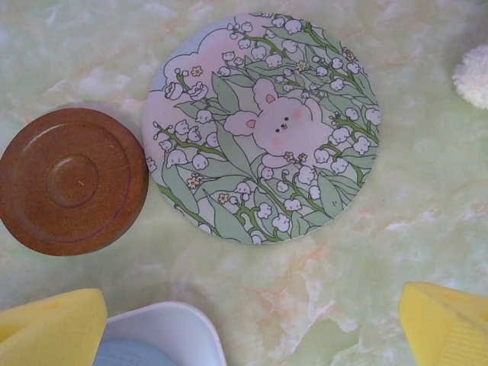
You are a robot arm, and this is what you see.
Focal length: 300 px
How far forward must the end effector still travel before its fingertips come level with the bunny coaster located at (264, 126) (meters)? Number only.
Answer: 0.152
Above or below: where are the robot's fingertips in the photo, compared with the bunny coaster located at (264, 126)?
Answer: below
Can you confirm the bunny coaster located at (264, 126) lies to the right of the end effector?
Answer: yep
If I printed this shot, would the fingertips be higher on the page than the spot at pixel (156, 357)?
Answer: yep
